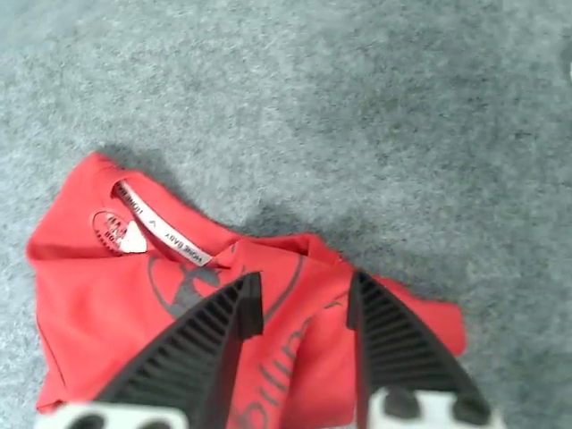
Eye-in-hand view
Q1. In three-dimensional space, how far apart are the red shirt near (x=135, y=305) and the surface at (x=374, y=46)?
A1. 191 mm or so.

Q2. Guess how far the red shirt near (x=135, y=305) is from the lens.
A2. Close to 222 mm.

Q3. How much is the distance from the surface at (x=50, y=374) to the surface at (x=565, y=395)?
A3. approx 297 mm

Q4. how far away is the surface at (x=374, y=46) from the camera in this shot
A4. 217 mm or so.

